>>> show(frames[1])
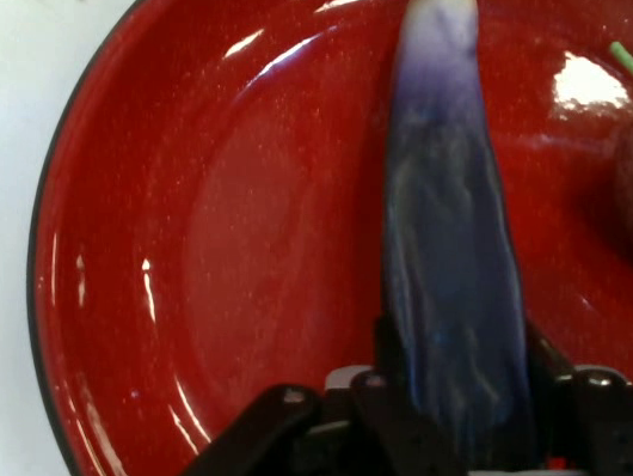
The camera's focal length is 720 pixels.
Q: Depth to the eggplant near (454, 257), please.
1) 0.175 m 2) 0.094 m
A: 1) 0.175 m
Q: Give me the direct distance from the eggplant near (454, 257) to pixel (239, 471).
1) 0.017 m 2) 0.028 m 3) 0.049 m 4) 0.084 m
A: 4) 0.084 m
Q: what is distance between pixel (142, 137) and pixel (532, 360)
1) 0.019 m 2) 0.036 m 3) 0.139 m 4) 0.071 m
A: 3) 0.139 m
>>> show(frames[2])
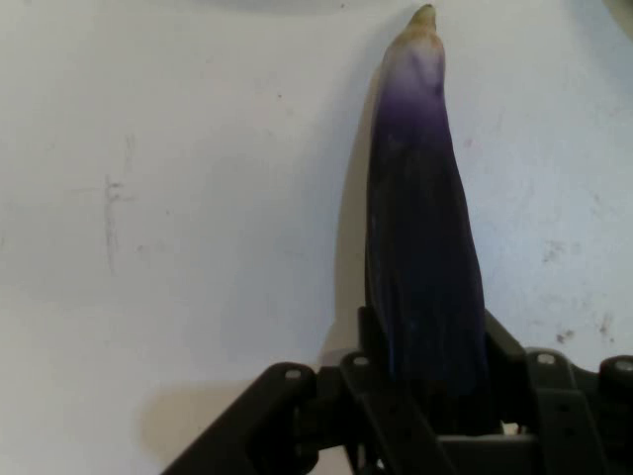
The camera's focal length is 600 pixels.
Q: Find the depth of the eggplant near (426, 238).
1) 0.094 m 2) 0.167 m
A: 2) 0.167 m
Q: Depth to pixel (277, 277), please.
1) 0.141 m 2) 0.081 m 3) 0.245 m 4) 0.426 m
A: 3) 0.245 m
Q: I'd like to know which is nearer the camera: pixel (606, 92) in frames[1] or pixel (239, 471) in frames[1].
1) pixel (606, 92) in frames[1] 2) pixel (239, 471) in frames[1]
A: 2) pixel (239, 471) in frames[1]
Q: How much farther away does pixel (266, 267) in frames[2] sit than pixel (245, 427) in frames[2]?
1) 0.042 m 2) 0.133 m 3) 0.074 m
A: 2) 0.133 m
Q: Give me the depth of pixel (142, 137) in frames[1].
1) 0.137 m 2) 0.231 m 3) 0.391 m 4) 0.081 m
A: 2) 0.231 m
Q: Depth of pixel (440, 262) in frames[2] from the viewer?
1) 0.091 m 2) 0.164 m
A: 2) 0.164 m
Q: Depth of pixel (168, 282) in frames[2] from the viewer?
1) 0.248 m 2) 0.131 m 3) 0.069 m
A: 1) 0.248 m
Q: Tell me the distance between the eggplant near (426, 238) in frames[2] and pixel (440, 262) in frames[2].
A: 0.008 m.
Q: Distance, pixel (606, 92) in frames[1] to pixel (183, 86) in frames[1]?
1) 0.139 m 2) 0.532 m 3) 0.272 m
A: 1) 0.139 m
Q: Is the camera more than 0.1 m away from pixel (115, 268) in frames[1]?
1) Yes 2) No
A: 1) Yes
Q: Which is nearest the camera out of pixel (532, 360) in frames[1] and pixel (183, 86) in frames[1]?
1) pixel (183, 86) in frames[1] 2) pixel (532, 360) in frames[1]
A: 2) pixel (532, 360) in frames[1]
